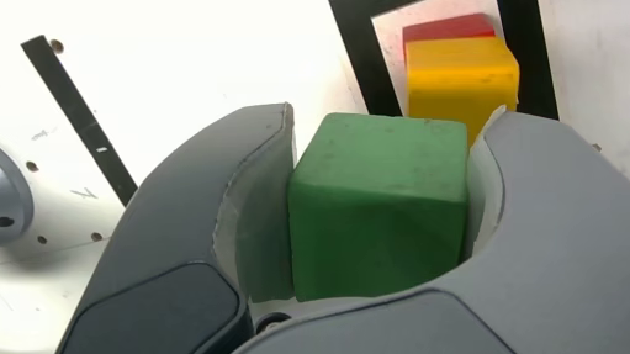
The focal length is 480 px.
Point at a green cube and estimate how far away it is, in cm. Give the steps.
Location: (376, 189)
Edge pixels: (289, 207), (465, 207)
Size in pixels = 465 - 289 = 176 px
True size ≈ 3.8 cm
Depth = focal length * true size / size in pixels = 480 * 3.8 / 176 = 10.4 cm
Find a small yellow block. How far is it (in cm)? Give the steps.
Location: (461, 78)
Edge pixels: (407, 92), (516, 90)
Size in pixels = sqrt((516 - 407)^2 + (92 - 90)^2) = 109 px
True size ≈ 4.0 cm
Depth = focal length * true size / size in pixels = 480 * 4.0 / 109 = 17.6 cm
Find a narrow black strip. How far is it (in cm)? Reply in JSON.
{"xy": [40, 53], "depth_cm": 30.0}
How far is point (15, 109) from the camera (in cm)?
32.5
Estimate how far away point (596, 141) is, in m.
0.264
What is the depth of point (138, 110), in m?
0.308
